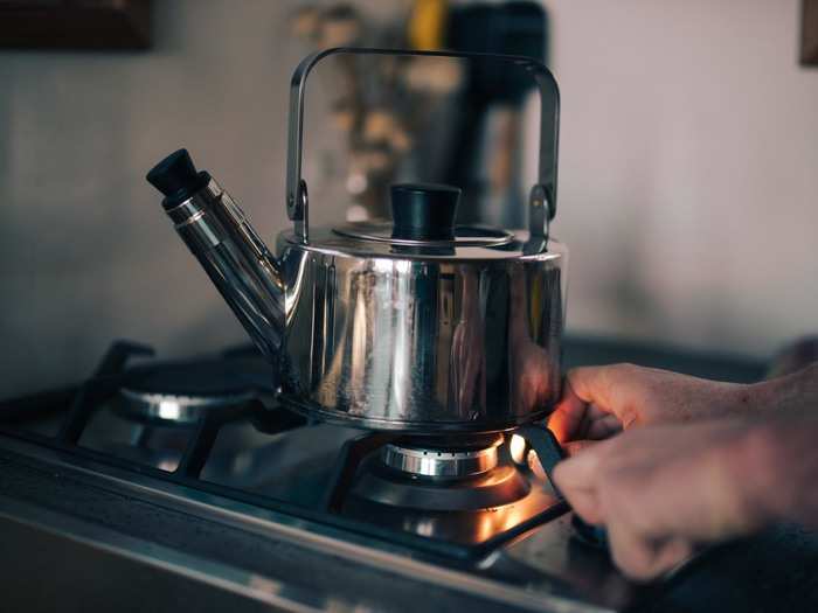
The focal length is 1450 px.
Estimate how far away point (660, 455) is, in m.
0.689
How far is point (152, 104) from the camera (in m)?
1.137
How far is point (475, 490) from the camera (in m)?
0.844
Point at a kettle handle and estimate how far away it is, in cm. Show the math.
Position in the image: (546, 133)
Opposite edges: (289, 131), (557, 136)
Span in the image = √((557 - 289)² + (136 - 131)²) = 268 px
Actual span ≈ 17.2 cm
Depth = focal length × actual span / span in the image = 1450 × 17.2 / 268 = 93.1 cm
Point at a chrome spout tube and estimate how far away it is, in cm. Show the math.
Position in the image: (234, 263)
Opposite edges: (196, 193), (281, 347)
Span in the image = √((281 - 196)² + (347 - 193)²) = 176 px
Actual span ≈ 10.3 cm
Depth = focal length × actual span / span in the image = 1450 × 10.3 / 176 = 84.9 cm
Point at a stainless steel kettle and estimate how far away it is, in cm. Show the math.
Position in the image: (393, 293)
Opposite edges: (147, 178), (557, 342)
Span in the image = √((557 - 147)² + (342 - 178)²) = 442 px
Actual span ≈ 25.2 cm
Depth = focal length × actual span / span in the image = 1450 × 25.2 / 442 = 82.7 cm
